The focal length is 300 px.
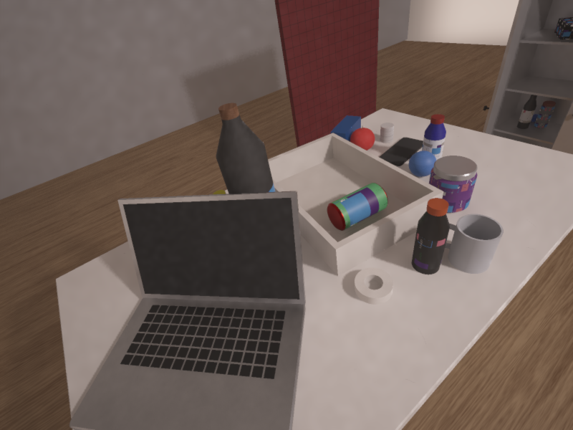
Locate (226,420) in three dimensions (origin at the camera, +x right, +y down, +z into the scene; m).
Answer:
(-0.081, 0.279, 0.402)

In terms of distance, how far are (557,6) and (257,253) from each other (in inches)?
87.28

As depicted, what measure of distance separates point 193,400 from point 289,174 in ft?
1.94

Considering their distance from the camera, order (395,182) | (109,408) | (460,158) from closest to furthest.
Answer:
(109,408) → (460,158) → (395,182)

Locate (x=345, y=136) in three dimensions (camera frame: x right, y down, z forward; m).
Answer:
(0.174, -0.231, 0.873)

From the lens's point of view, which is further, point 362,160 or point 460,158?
point 362,160

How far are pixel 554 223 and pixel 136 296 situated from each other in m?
0.85

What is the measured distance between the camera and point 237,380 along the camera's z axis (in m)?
0.44

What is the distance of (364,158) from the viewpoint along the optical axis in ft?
2.48

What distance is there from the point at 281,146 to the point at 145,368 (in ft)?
8.17

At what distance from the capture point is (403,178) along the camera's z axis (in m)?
0.66

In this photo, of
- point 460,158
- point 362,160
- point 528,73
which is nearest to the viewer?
point 460,158

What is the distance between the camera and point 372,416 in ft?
1.28

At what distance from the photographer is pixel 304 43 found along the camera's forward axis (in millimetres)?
1610

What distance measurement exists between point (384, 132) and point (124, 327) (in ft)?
2.73

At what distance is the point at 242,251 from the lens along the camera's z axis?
51.4 centimetres

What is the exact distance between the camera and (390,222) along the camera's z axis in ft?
1.83

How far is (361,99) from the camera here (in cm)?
206.2

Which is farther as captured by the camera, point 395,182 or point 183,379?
point 395,182

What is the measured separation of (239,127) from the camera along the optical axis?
0.48 m

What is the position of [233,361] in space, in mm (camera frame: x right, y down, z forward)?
(-83, 228, 462)

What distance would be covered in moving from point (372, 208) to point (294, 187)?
25.0 cm

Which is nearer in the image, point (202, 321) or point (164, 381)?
point (164, 381)
